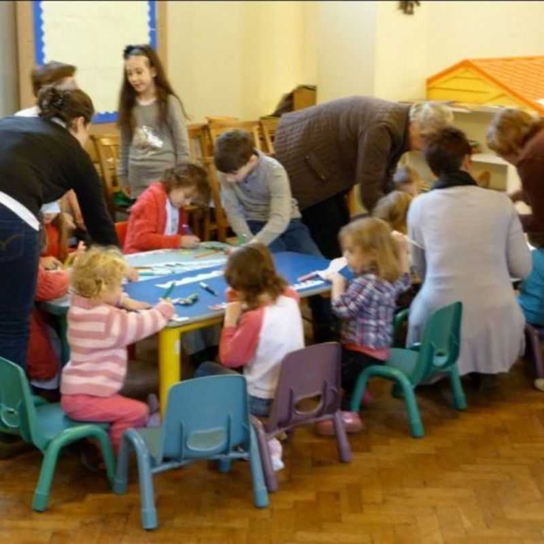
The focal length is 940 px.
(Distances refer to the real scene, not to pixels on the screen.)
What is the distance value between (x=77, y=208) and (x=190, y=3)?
2676mm

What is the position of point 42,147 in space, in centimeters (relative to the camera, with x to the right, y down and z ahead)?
(-78, -42, 319)

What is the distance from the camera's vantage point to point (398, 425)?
3.64 metres

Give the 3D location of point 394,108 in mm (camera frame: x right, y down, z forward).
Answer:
(527, -703, 4059)

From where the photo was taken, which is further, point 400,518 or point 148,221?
point 148,221

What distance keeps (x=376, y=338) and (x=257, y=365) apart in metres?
0.57

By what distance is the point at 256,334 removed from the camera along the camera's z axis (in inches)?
121

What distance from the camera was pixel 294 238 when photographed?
424 cm

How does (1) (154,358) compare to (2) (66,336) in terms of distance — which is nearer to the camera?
(2) (66,336)

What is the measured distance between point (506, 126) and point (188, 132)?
210 cm

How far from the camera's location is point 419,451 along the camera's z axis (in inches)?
134

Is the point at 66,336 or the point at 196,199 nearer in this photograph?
the point at 66,336

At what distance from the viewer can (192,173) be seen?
4.06 metres

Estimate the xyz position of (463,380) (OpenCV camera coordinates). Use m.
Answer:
(0.83, 0.47, 4.09)

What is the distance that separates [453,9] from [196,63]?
1860 mm

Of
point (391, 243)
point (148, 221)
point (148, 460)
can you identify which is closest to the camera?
point (148, 460)

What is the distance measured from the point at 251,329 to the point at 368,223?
66cm

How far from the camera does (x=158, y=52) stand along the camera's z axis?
6.32m

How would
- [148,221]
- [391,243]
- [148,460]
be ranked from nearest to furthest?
[148,460], [391,243], [148,221]

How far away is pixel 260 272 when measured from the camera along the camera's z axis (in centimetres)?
309

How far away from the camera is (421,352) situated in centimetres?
351

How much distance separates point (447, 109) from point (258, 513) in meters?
2.03

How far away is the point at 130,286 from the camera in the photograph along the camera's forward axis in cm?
350
